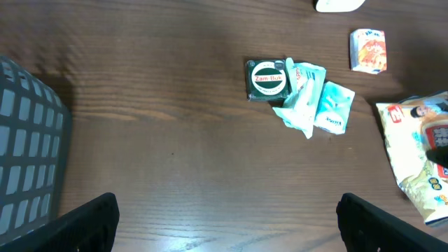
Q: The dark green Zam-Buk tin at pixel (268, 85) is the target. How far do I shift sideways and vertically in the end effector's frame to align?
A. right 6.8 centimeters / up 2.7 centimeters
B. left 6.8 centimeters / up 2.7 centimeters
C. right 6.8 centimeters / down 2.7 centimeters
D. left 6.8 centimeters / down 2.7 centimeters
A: C. right 6.8 centimeters / down 2.7 centimeters
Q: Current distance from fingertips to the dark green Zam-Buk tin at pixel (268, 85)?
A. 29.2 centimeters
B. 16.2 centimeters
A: A. 29.2 centimeters
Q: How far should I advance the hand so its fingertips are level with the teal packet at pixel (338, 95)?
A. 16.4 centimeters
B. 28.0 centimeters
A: B. 28.0 centimeters
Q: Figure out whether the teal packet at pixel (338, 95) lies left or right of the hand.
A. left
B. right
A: B. right
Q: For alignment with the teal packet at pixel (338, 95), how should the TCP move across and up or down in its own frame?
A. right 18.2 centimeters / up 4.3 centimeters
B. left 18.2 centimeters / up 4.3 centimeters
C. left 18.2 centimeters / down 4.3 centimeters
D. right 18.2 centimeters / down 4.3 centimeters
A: D. right 18.2 centimeters / down 4.3 centimeters
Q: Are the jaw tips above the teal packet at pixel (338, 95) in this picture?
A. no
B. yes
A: A. no
